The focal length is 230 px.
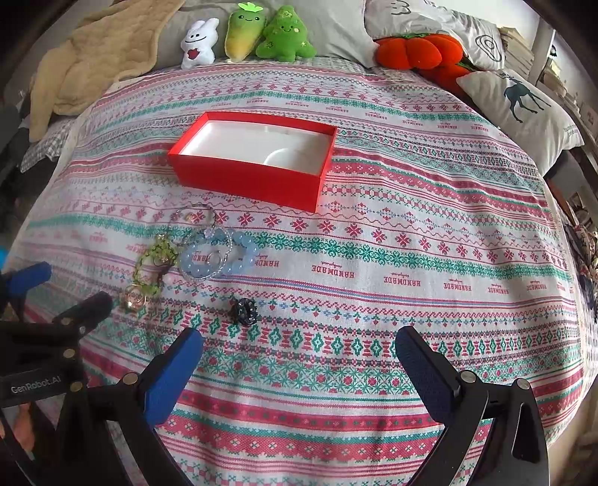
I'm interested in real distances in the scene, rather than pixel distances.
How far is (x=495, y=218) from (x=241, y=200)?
0.352m

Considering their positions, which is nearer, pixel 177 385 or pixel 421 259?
pixel 177 385

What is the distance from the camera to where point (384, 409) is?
155 millimetres

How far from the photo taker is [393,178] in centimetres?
27.4

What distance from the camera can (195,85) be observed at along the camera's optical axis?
13.96 inches

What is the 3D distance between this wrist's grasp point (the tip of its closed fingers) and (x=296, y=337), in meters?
0.062

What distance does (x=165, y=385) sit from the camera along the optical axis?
0.217ft

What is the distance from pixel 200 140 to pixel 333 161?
0.177 metres

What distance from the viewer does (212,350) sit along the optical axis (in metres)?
0.175

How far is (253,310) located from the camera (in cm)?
19.0

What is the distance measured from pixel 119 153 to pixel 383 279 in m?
0.463

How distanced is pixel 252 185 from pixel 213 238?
69 mm

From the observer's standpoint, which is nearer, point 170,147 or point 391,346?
point 391,346

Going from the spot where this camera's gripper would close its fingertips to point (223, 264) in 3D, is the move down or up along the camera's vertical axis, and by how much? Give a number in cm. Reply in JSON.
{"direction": "up", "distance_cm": 3.5}

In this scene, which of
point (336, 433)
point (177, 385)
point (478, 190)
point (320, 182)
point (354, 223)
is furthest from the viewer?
point (478, 190)

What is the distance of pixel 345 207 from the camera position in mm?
253

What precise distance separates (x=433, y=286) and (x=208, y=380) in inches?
9.13

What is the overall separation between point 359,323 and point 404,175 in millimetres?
212

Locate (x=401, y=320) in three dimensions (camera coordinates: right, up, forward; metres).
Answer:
(0.097, -0.055, 0.202)

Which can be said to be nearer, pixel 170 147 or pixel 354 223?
pixel 354 223

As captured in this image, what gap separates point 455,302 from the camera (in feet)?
0.668

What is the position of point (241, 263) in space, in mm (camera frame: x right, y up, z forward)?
(-55, 0, 213)

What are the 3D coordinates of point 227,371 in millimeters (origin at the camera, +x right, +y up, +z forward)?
(-58, -88, 165)

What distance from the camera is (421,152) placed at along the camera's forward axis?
0.316 meters

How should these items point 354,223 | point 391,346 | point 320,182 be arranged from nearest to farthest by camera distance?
point 391,346
point 320,182
point 354,223

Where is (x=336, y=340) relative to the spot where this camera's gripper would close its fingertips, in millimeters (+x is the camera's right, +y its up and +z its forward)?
(31, -31, 61)

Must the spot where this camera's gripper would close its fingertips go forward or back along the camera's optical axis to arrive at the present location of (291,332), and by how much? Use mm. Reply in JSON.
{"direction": "forward", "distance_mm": 59}
